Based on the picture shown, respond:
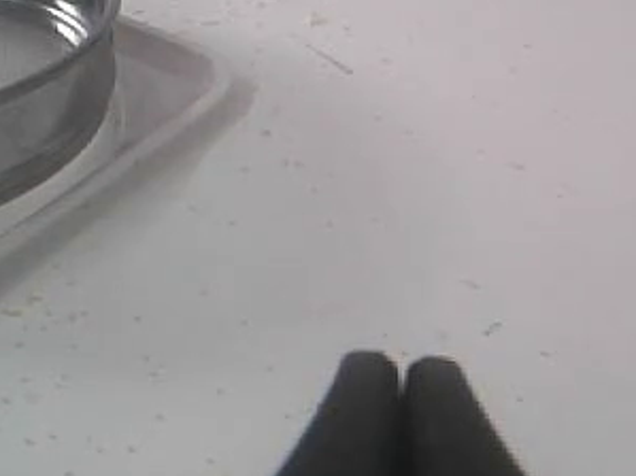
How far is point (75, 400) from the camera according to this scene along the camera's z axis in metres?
0.336

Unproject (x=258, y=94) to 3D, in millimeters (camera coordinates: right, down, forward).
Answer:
(-27, -64, 468)

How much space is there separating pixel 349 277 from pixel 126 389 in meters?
0.086

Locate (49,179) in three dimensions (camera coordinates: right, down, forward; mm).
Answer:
(-103, -23, 416)

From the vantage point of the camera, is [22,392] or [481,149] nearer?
[22,392]

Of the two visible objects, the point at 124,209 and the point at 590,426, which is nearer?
the point at 590,426

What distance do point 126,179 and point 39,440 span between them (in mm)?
127

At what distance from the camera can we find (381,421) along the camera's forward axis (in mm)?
101

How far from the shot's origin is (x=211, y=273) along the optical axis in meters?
0.378

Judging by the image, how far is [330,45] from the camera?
1.646 ft

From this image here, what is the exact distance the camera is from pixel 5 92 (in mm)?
368

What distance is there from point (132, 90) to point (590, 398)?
9.72 inches

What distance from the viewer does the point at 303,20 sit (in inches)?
20.48

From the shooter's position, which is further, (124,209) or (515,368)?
(124,209)

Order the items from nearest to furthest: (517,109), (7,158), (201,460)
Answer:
1. (201,460)
2. (7,158)
3. (517,109)

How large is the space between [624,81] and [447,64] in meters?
0.083

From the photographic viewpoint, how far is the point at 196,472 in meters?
0.314

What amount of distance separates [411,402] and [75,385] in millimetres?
248

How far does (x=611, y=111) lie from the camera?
0.456m

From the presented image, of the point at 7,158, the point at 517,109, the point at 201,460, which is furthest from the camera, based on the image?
the point at 517,109

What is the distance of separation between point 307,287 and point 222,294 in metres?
0.029

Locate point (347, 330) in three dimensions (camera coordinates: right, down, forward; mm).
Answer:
(10, 31, 356)

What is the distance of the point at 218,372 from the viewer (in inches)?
13.50
